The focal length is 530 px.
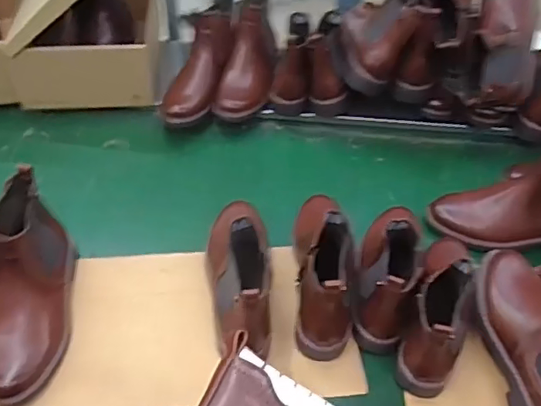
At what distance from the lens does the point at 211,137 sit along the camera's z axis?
104.5 cm

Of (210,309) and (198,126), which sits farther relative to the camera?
(198,126)

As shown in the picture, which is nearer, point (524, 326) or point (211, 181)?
point (524, 326)

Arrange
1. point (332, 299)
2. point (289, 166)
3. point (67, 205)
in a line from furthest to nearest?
point (289, 166)
point (67, 205)
point (332, 299)

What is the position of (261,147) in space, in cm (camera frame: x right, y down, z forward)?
(-1.9, -10.5, 102.3)

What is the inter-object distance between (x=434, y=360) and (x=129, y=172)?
617 millimetres

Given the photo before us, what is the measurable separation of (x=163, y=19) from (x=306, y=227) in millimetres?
753

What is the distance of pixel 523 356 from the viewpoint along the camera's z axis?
0.67m

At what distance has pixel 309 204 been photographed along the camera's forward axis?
86.2 centimetres

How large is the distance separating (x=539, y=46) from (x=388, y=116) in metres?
0.30

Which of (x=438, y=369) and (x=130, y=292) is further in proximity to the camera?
(x=130, y=292)

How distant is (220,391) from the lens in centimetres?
35.9

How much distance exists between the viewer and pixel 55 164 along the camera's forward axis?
967 mm

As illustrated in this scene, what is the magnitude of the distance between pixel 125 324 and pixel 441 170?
2.024 feet

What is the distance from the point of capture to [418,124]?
1.07m

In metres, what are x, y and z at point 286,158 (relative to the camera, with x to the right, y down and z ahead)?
(0.029, -0.083, 1.003)

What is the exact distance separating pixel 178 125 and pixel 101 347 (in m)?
0.48

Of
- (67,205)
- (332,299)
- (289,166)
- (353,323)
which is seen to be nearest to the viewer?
(332,299)

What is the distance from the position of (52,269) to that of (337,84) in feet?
1.98

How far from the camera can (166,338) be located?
0.73 m

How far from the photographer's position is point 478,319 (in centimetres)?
74.4

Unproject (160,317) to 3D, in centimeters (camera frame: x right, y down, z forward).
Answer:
(-15.6, 16.3, 75.0)

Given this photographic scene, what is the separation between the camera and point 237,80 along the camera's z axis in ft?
3.46
